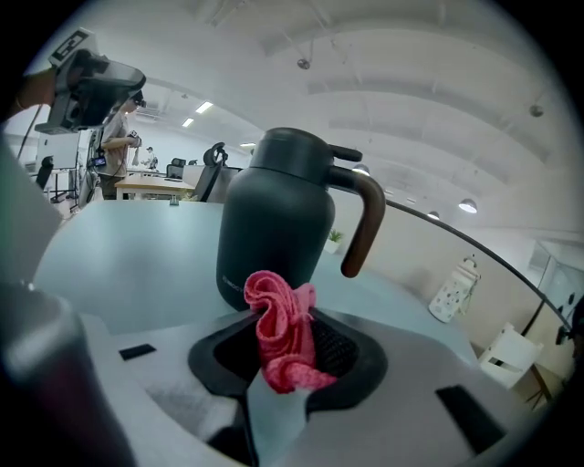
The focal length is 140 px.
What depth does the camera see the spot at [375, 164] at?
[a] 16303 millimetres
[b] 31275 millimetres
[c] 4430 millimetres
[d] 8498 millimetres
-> c
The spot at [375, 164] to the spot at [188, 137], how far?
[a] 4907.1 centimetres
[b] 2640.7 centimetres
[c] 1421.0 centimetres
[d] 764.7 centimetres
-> d
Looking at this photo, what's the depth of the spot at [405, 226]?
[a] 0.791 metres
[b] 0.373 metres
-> b
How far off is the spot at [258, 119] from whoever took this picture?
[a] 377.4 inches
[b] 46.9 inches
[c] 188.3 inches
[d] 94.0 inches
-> d
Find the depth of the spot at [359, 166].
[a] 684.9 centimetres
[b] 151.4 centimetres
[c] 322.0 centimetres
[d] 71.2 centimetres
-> c
